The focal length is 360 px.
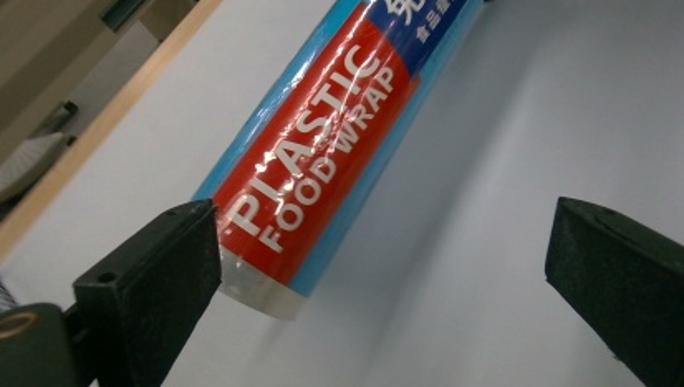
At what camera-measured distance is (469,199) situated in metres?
0.192

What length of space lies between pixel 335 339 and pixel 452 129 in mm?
139

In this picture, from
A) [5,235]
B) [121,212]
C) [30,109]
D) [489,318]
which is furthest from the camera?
[30,109]

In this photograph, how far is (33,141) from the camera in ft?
4.805

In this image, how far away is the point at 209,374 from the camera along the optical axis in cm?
19.4

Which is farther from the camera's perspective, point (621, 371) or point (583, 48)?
point (583, 48)

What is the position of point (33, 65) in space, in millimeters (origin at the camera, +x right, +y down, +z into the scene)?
(-901, -376, 1045)

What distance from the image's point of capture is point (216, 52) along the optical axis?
1.214 ft

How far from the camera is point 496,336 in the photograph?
0.156m

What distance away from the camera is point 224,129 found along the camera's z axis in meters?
0.299

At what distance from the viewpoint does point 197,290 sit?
83 millimetres

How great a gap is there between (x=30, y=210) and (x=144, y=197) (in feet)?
0.570

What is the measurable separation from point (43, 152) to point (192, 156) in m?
1.556

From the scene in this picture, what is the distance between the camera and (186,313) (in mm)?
78

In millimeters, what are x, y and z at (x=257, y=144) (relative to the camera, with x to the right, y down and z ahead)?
(-31, -18, 133)

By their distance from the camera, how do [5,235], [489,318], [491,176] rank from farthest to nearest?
[5,235] → [491,176] → [489,318]

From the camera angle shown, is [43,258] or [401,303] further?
[43,258]

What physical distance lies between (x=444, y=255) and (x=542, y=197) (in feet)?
0.186

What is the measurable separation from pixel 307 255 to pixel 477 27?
215 millimetres

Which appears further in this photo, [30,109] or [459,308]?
[30,109]

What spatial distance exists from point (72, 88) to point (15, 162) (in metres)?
0.561

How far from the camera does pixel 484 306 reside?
0.164m

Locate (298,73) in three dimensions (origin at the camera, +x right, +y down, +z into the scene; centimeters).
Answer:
(-1.7, -4.8, 14.3)
